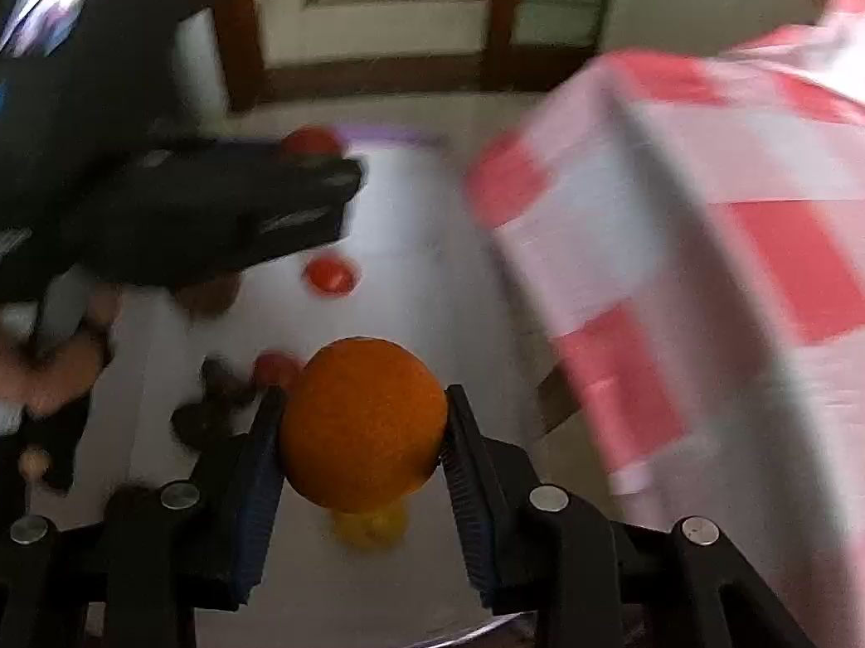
Hey, how wide's the orange? (Unit: inches) Answer: About 1.3 in across.
